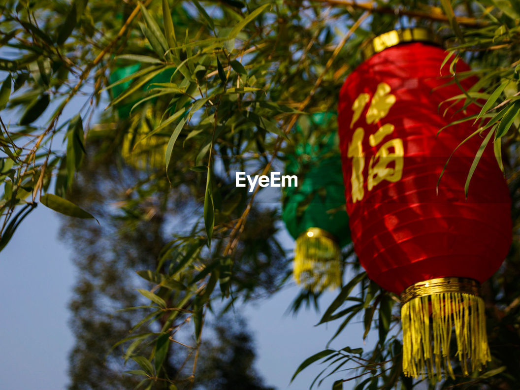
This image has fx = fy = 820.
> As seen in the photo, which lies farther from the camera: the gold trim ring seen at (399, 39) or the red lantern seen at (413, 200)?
The gold trim ring.
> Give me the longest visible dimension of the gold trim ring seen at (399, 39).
9.9 centimetres.
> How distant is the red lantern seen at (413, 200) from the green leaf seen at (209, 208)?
25.4 centimetres.
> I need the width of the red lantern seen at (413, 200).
19.5 centimetres.
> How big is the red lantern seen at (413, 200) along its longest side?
42.8 centimetres.
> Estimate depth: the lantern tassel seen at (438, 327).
98.2 centimetres.
